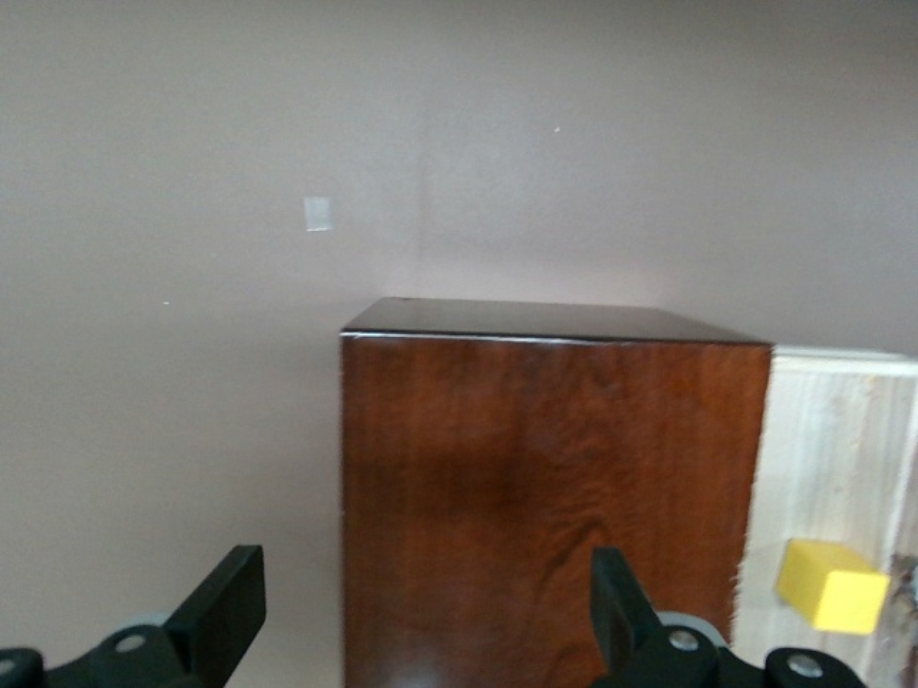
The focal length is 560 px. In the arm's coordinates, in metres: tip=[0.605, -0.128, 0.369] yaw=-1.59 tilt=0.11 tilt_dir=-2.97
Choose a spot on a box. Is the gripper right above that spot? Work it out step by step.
Box: pixel (545, 459)
Spot straight below the gripper: (439, 402)
Gap right in the image: about 0.063 m
Gap up in the image: about -0.038 m
Image right, in the arm's axes = (cos(yaw), sin(yaw)) = (cos(-1.59), sin(-1.59)) = (-0.019, -1.000)
Image up, in the arm's axes = (-sin(yaw), cos(yaw)) = (1.000, -0.019)
Move = gap right * image right + gap up * image up = 0.063 * (-0.019, -1.000) + (-0.038) * (1.000, -0.019) = (-0.039, -0.062) m
Target = tip + move = (0.605, -0.128) + (-0.039, -0.062) = (0.566, -0.190) m
Length of the move = sqrt((-0.039)^2 + (-0.062)^2) = 0.073 m
Lined up (within 0.02 m)? 0.073 >= 0.02, so no
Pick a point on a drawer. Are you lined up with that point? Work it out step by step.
Drawer: pixel (839, 446)
Spot straight below the gripper: (439, 402)
Gap right in the image: about 0.321 m
Gap up in the image: about -0.077 m
Image right, in the arm's axes = (cos(yaw), sin(yaw)) = (cos(-1.59), sin(-1.59)) = (-0.019, -1.000)
Image up, in the arm's axes = (-sin(yaw), cos(yaw)) = (1.000, -0.019)
Move = gap right * image right + gap up * image up = 0.321 * (-0.019, -1.000) + (-0.077) * (1.000, -0.019) = (-0.083, -0.320) m
Target = tip + move = (0.605, -0.128) + (-0.083, -0.320) = (0.522, -0.448) m
Length of the move = sqrt((-0.083)^2 + (-0.320)^2) = 0.331 m
Lined up (within 0.02 m)? 0.331 >= 0.02, so no
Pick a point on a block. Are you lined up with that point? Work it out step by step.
Block: pixel (831, 585)
Spot straight below the gripper: (439, 402)
Gap right in the image: about 0.288 m
Gap up in the image: about -0.165 m
Image right, in the arm's axes = (cos(yaw), sin(yaw)) = (cos(-1.59), sin(-1.59)) = (-0.019, -1.000)
Image up, in the arm's axes = (-sin(yaw), cos(yaw)) = (1.000, -0.019)
Move = gap right * image right + gap up * image up = 0.288 * (-0.019, -1.000) + (-0.165) * (1.000, -0.019) = (-0.170, -0.285) m
Target = tip + move = (0.605, -0.128) + (-0.170, -0.285) = (0.435, -0.413) m
Length of the move = sqrt((-0.170)^2 + (-0.285)^2) = 0.332 m
Lined up (within 0.02 m)? 0.332 >= 0.02, so no
